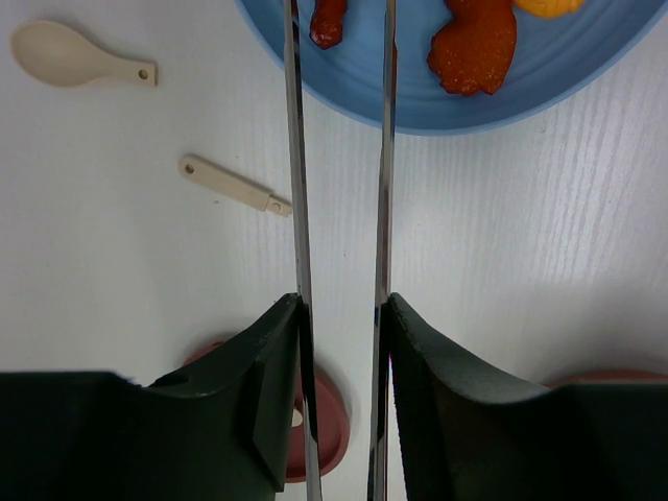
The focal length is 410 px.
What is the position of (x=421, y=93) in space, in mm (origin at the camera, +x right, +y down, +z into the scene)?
(40, -77, 198)

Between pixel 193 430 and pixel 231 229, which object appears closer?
pixel 193 430

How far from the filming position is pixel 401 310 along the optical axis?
12.4cm

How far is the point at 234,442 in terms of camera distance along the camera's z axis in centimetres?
6.5

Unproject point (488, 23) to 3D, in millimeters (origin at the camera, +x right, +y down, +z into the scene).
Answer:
(66, -100, 177)

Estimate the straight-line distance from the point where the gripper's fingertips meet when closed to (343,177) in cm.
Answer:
10.7

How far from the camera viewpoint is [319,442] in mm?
326

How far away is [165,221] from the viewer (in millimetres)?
269

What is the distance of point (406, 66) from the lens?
0.20 m

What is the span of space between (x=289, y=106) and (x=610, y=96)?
0.16 metres

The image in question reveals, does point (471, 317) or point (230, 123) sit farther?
point (471, 317)

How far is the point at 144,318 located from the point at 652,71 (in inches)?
13.69

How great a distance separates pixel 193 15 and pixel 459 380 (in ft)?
0.74

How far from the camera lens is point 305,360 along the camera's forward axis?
0.469 feet

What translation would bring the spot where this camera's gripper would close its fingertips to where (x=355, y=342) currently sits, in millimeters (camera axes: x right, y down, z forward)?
(10, 45, 136)

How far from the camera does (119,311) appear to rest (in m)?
0.31

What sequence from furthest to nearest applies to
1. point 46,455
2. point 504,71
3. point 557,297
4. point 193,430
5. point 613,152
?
point 557,297, point 613,152, point 504,71, point 193,430, point 46,455

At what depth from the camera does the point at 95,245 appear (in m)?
0.29

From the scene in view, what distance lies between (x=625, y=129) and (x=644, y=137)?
0.40 inches

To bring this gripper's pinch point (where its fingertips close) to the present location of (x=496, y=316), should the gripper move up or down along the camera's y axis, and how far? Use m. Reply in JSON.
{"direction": "down", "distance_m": 0.022}

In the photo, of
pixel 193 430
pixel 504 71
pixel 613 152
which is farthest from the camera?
pixel 613 152

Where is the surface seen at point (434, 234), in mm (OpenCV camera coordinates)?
(56, -10, 242)

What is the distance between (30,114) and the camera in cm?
25.2

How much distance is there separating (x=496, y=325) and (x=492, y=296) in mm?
21

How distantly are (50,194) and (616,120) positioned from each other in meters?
0.34

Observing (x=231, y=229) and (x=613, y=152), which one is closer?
(x=613, y=152)

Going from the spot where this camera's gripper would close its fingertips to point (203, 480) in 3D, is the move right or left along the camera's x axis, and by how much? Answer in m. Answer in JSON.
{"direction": "left", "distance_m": 0.021}
